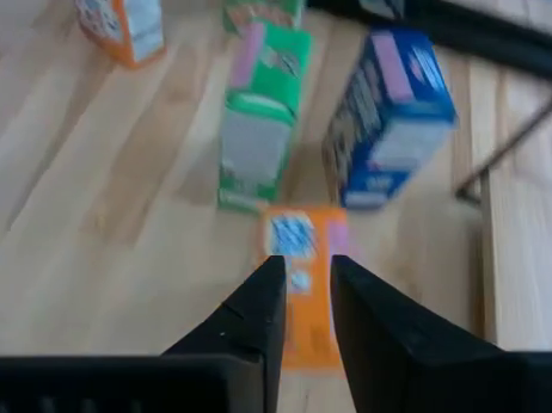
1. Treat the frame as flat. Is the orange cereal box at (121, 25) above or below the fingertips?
Above.
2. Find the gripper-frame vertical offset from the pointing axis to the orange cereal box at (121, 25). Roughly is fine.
0.09 meters up.
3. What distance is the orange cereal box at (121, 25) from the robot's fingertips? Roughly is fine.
0.31 meters.
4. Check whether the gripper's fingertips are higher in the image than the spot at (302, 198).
No.
